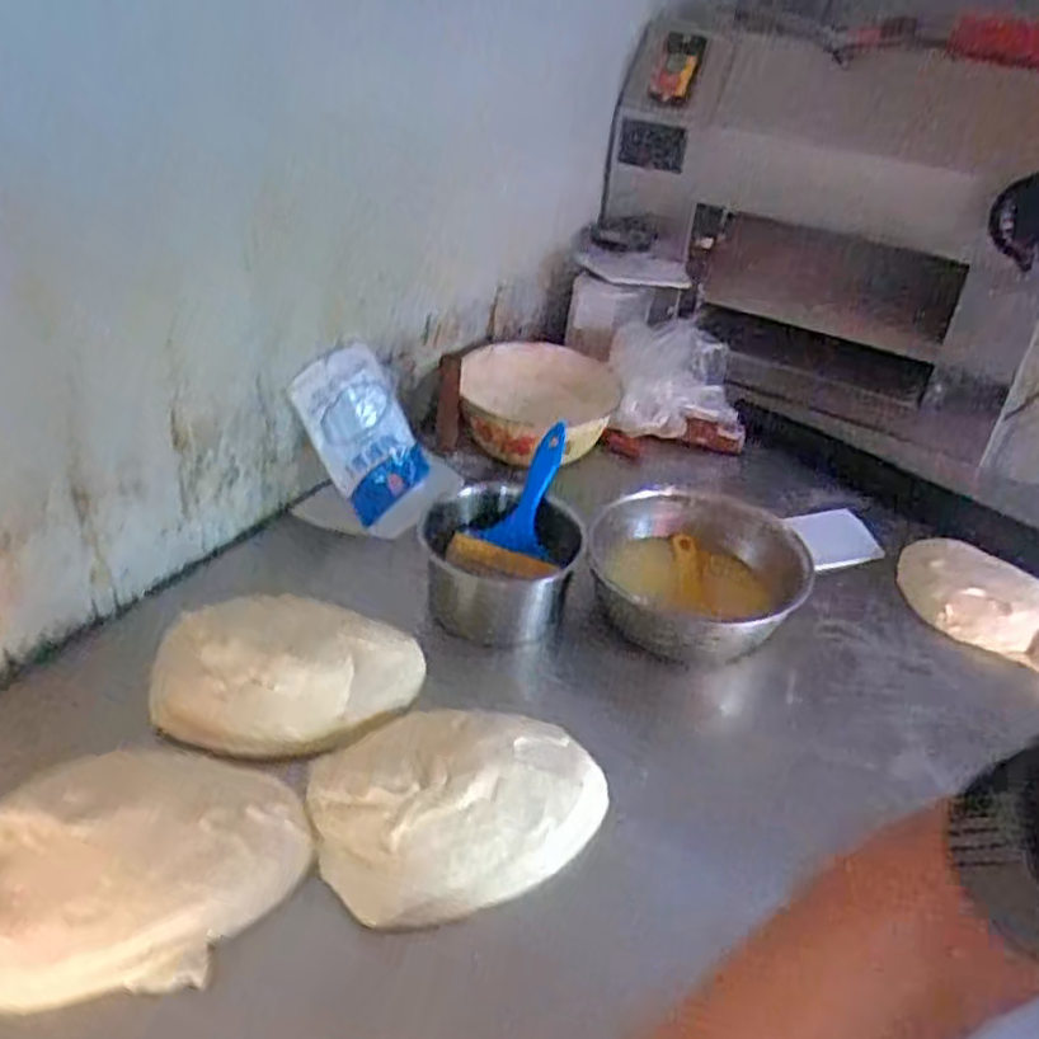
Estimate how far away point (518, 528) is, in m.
0.801
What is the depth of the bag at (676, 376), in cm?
112.3
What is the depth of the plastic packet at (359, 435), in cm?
92.2
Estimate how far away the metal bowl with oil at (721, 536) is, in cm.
84.0
